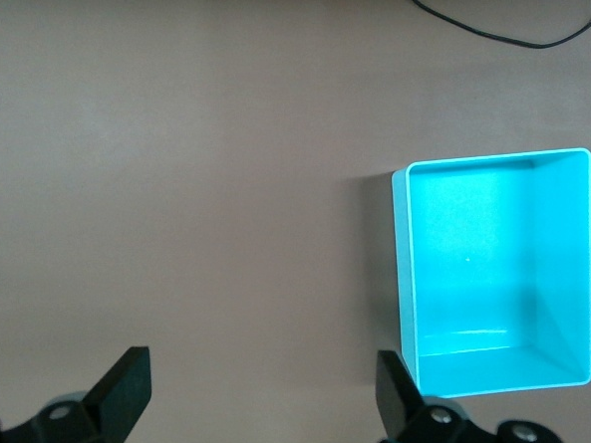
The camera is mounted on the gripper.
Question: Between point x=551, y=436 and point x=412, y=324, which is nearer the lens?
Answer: Point x=551, y=436.

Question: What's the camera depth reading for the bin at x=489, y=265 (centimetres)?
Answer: 60.5 cm.

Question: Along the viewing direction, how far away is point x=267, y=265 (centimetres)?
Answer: 59.4 cm.

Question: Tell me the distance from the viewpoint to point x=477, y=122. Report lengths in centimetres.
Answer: 57.9 cm.

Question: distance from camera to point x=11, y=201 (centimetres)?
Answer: 57.1 cm.

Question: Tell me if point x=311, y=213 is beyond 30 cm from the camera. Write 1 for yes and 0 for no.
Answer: 1

